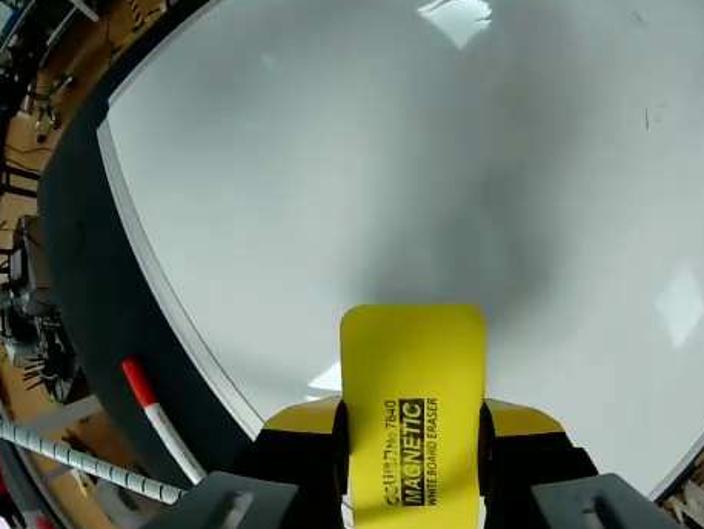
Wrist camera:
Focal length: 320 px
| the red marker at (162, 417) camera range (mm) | 192 |
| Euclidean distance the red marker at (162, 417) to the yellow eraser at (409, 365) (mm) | 206 |
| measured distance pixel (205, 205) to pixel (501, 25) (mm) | 230 |
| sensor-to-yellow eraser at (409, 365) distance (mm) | 95 |
